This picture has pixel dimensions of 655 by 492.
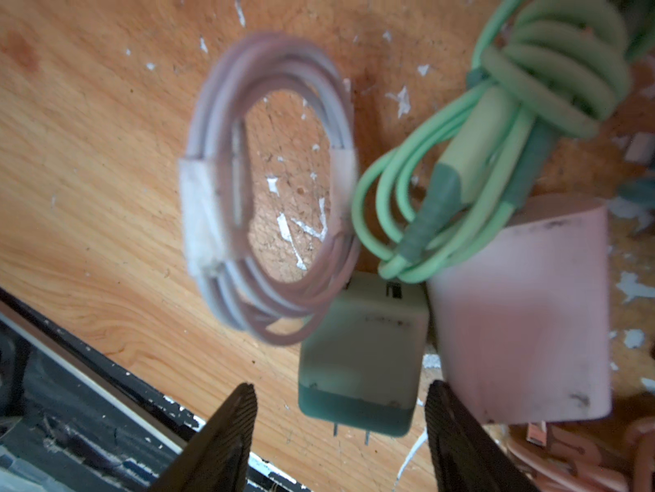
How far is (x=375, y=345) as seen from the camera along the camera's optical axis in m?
0.088

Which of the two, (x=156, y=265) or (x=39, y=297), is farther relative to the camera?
(x=39, y=297)

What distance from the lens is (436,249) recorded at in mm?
64

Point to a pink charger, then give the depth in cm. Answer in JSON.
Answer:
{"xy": [519, 315], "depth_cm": 7.3}

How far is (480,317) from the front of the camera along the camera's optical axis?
3.00 inches

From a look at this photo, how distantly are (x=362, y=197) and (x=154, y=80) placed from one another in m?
0.093

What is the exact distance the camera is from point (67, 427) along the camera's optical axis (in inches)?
7.15

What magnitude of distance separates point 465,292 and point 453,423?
3.3cm

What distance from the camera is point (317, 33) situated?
8.9 centimetres

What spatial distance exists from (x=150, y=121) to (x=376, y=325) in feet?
0.368

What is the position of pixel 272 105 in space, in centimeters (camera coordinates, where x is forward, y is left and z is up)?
(9.8, 2.0, 4.7)

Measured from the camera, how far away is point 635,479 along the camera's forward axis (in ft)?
0.280

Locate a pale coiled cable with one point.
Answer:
(264, 183)

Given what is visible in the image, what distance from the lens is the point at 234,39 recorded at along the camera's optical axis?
0.312 feet

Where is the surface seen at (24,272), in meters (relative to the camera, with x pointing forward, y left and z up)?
(0.152, 0.157, -0.013)

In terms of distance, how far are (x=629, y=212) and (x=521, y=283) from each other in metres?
0.050

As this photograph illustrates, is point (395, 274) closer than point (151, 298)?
Yes

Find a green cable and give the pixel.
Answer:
(532,85)

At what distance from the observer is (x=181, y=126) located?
10.9 centimetres

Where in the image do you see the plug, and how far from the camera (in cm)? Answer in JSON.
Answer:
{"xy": [362, 354], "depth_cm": 9.0}

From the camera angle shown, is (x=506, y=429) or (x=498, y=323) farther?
(x=506, y=429)
